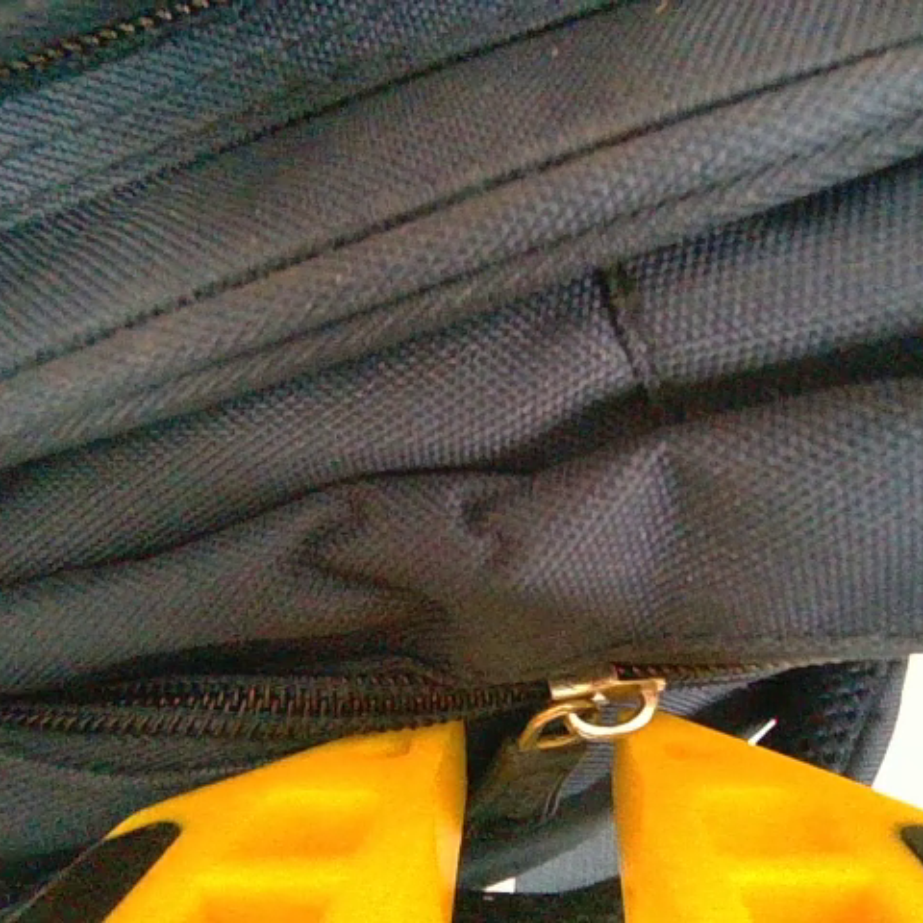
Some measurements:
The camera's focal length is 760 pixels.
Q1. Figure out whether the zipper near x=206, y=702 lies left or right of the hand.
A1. From what I can see, left.

